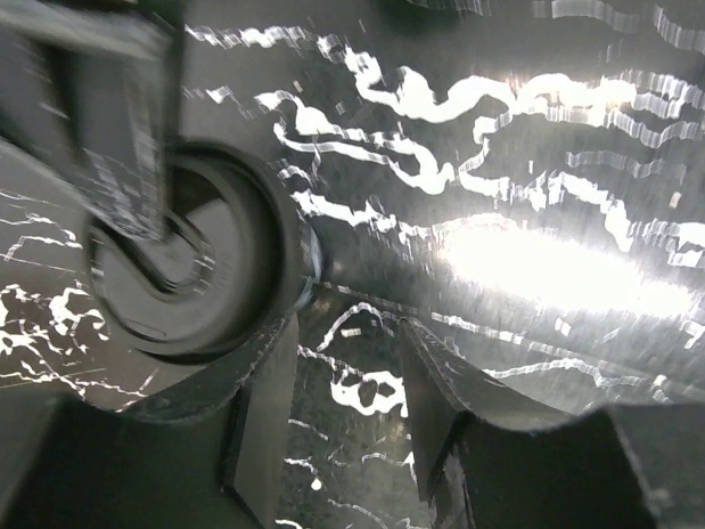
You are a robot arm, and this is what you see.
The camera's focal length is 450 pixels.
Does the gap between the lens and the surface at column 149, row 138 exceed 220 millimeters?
no
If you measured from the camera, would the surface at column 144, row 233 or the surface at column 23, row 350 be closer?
the surface at column 144, row 233
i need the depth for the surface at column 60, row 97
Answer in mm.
about 113 millimeters
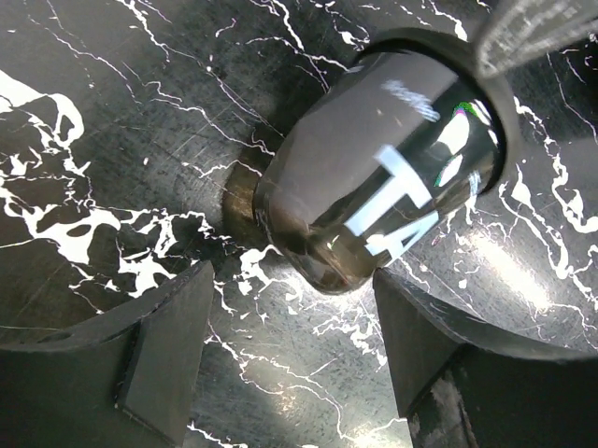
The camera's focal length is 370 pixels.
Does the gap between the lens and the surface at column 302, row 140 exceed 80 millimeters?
yes
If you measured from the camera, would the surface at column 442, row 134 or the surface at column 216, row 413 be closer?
the surface at column 442, row 134
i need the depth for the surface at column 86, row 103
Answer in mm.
about 160 millimeters
